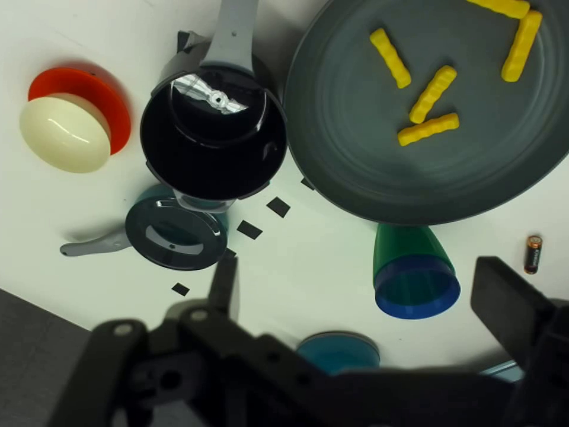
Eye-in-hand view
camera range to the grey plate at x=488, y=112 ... 39.5 centimetres
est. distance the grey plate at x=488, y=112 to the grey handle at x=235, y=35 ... 23.9 centimetres
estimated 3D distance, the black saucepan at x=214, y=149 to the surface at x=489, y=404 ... 35.4 centimetres
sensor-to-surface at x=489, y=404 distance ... 8.6 centimetres
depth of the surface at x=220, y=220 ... 47.1 centimetres
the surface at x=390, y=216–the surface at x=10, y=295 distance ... 93.4 centimetres
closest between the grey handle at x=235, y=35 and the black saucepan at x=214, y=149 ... The grey handle
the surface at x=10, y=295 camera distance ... 98.4 centimetres
